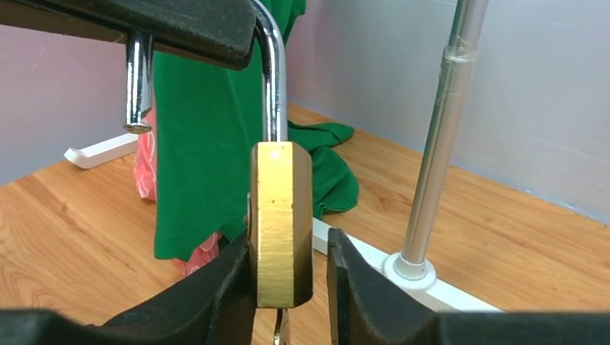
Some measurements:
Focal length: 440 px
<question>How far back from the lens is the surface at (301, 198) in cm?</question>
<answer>11.6 centimetres</answer>
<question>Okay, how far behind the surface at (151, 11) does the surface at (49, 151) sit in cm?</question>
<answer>58.5 centimetres</answer>
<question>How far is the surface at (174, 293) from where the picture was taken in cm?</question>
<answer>8.9 centimetres</answer>
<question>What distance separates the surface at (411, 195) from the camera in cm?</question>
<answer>62.4 centimetres</answer>
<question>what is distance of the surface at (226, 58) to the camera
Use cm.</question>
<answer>11.2 centimetres</answer>
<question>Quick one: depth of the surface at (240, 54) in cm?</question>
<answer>10.5 centimetres</answer>
